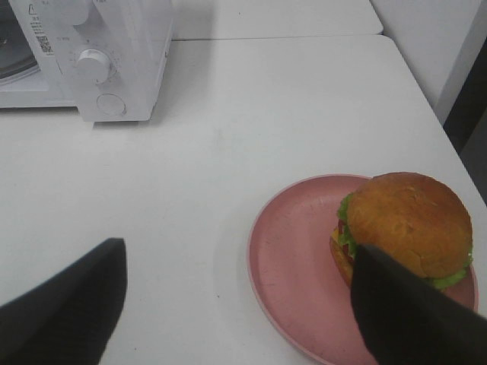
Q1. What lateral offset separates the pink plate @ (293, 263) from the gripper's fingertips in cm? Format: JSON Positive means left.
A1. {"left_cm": -5.4}

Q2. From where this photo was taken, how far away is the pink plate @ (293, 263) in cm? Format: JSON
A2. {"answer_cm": 38.1}

